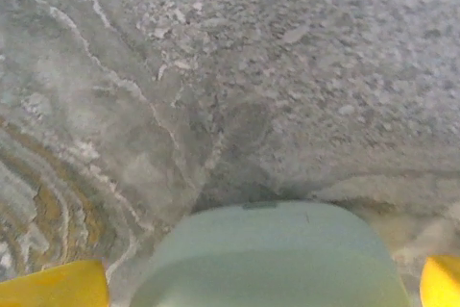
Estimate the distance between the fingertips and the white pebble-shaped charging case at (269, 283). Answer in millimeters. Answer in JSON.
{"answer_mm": 24}
